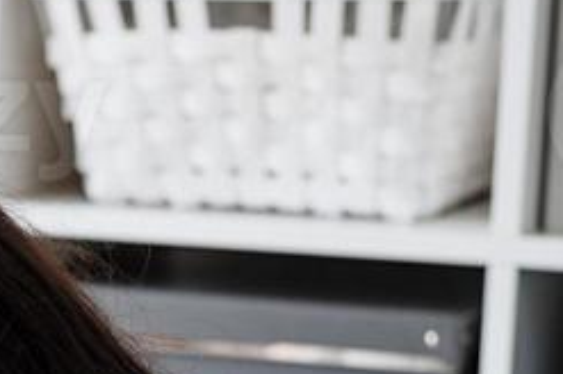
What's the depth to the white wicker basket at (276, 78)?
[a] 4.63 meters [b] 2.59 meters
[b] 2.59 meters
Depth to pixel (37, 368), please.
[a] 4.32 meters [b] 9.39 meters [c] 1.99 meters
[c] 1.99 meters
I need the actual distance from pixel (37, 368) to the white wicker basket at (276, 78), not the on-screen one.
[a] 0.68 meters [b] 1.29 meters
[a] 0.68 meters
